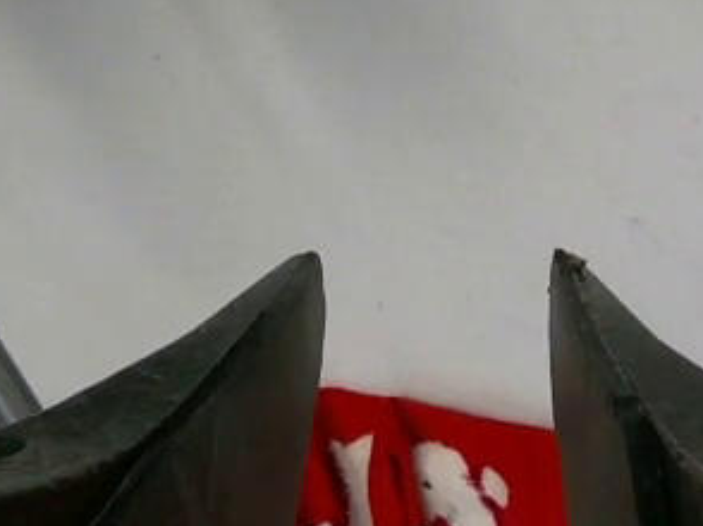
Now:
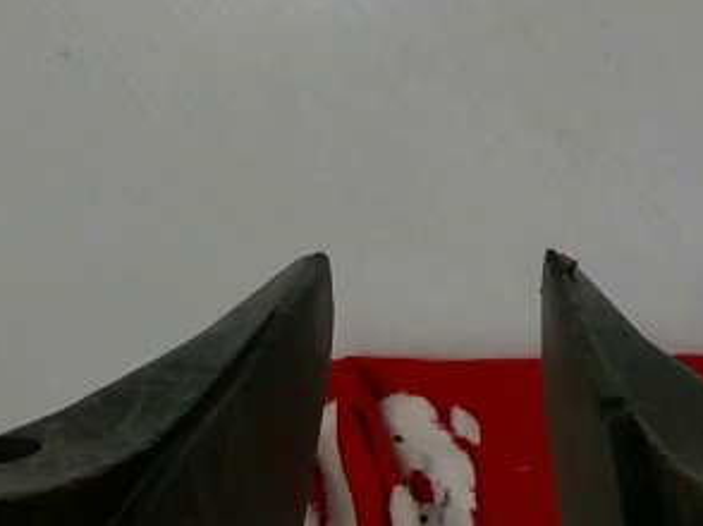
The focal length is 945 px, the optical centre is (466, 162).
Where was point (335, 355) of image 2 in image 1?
[378, 390]
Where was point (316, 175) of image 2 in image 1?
[384, 217]
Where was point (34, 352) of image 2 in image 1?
[91, 331]
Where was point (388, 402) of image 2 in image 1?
[422, 449]
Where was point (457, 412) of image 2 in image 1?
[489, 472]
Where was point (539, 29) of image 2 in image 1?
[628, 117]
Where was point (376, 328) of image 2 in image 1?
[419, 374]
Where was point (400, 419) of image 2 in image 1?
[431, 467]
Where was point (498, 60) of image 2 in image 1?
[582, 140]
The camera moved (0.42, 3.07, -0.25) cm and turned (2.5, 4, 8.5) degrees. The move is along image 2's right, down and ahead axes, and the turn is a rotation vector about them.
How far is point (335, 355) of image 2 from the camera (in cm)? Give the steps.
Same point in image 1: (378, 390)
Lens distortion: small
Without the rotation = (378, 390) rotated by (-2.5, -4, -8.5) degrees = (348, 452)
Disparity in y = 452 - 355 = 97 px
Pixels from centre = 452 - 162 = 290 px
Depth = (focal length × move down - pixels from centre × move ahead) / disparity = (945 × 3.07 - 290 × (-0.25)) / 97 = (2901.15 - (-72.5)) / 97 = 2973.65 / 97 = 30.7 cm
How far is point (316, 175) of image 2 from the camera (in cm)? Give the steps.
Same point in image 1: (384, 217)
Lens distortion: small
Without the rotation = (384, 217) rotated by (-2.5, -4, -8.5) degrees = (329, 276)
Disparity in y = 276 - 175 = 101 px
Pixels from centre = 276 - 162 = 114 px
Depth = (focal length × move down - pixels from centre × move ahead) / disparity = (945 × 3.07 - 114 × (-0.25)) / 101 = (2901.15 - (-28.5)) / 101 = 2929.65 / 101 = 29.0 cm
